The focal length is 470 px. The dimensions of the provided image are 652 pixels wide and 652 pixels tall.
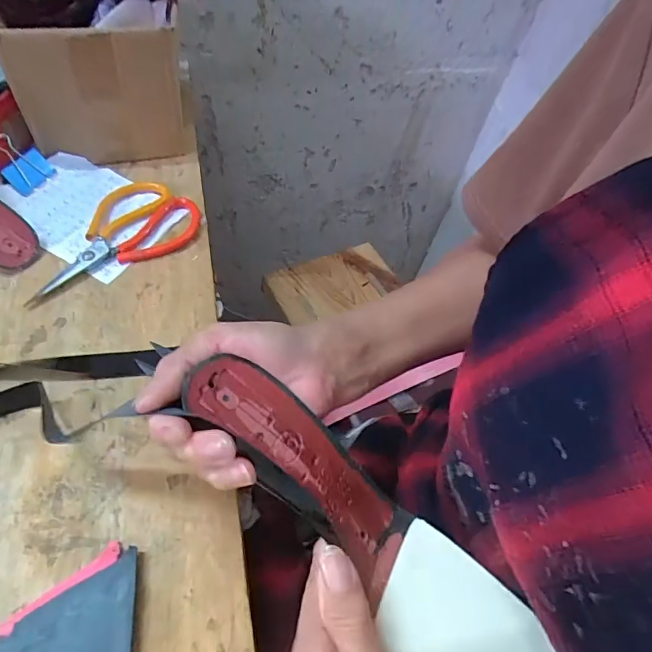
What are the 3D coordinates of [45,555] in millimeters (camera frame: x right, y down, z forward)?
(-193, 158, 290)

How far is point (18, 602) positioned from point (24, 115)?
0.479 m

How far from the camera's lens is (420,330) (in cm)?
32.2

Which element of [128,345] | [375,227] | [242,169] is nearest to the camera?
[128,345]

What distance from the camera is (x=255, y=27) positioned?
706 mm

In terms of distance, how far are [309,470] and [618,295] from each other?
163 millimetres

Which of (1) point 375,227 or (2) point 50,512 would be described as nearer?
(2) point 50,512

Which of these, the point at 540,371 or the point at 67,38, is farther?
the point at 67,38

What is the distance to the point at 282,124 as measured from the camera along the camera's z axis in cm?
82.4

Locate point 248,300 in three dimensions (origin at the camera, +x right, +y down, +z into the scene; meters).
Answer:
(-0.197, -0.058, 1.112)

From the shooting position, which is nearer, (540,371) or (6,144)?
(540,371)

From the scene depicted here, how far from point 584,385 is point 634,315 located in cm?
3.1

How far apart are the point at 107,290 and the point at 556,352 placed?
0.381 m

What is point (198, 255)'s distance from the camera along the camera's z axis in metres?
0.473

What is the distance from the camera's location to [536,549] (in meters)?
0.202

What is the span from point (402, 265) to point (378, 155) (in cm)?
28.2

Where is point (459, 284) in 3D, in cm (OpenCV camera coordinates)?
(9.2, -2.9, 35.5)

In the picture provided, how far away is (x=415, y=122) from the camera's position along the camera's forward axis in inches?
34.20

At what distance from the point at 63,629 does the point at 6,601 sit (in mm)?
49

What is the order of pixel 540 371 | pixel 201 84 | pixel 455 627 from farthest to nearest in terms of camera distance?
1. pixel 201 84
2. pixel 455 627
3. pixel 540 371

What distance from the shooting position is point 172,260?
1.511 ft

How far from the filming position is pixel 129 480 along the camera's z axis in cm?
32.9

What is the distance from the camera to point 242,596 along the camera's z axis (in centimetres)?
29.5
